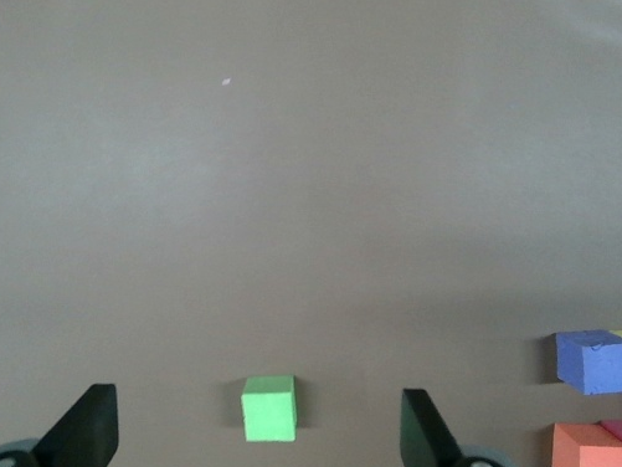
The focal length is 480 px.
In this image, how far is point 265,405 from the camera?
579 millimetres

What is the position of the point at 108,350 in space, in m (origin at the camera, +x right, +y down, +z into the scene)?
(-0.270, 0.157, 0.629)

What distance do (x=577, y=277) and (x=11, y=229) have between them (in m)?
0.742

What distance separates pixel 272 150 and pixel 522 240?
340mm

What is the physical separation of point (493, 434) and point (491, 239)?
0.851 ft

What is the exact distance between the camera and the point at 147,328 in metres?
0.628

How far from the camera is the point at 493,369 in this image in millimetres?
639

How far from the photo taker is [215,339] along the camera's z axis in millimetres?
630

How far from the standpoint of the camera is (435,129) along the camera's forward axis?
615 mm

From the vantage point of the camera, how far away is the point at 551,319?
636mm

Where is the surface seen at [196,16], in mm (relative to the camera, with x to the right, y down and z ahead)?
(-145, -275, 600)

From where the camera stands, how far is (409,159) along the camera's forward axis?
2.026 ft

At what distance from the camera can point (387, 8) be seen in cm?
60.4

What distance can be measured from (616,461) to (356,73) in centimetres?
56.8

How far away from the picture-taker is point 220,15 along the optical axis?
0.601m

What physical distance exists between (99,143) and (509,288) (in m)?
0.562

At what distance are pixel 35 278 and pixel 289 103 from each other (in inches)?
16.01

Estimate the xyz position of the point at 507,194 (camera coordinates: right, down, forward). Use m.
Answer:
(0.250, -0.050, 0.623)
